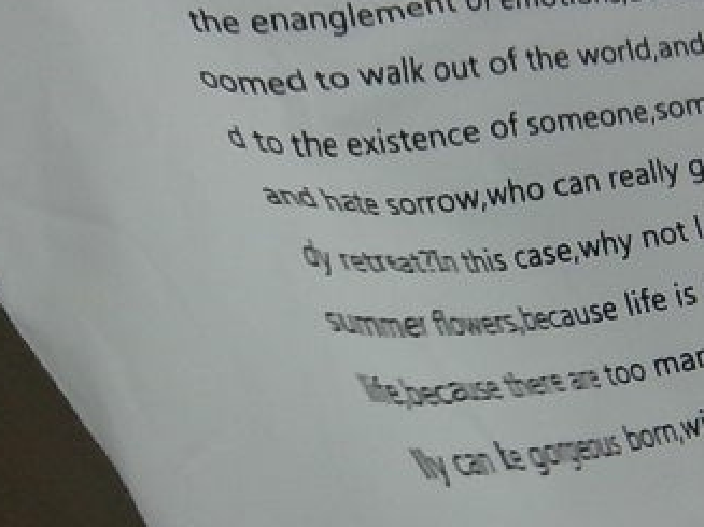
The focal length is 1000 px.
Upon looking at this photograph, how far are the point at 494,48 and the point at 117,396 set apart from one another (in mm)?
157

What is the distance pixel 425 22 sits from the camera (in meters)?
0.30

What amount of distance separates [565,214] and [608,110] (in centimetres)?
3.8

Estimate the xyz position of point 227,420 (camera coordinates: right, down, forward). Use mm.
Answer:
(-29, 36, 227)

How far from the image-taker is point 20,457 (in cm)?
28.1

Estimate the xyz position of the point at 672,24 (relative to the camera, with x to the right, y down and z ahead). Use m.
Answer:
(0.099, -0.074, 0.328)

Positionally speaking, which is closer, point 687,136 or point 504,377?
point 504,377

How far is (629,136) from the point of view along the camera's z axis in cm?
31.1

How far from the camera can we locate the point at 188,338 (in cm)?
23.4

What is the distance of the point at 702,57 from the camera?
32.8 cm

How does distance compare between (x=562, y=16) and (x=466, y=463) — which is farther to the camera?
(x=562, y=16)

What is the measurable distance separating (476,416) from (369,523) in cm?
4.6

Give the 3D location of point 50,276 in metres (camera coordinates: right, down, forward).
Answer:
(-0.073, 0.003, 0.237)

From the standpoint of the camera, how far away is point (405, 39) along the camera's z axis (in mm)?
297

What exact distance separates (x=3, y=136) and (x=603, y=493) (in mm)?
181

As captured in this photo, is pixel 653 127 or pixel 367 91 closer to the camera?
pixel 367 91

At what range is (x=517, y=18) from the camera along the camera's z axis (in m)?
0.31

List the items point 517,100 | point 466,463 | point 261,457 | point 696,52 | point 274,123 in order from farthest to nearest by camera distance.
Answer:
point 696,52, point 517,100, point 274,123, point 466,463, point 261,457

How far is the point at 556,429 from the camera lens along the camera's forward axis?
0.27 m

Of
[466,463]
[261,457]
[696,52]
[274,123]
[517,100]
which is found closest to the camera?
[261,457]

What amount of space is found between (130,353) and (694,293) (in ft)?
0.55

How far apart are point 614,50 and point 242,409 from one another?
16.9 centimetres

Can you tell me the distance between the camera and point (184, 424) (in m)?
0.22
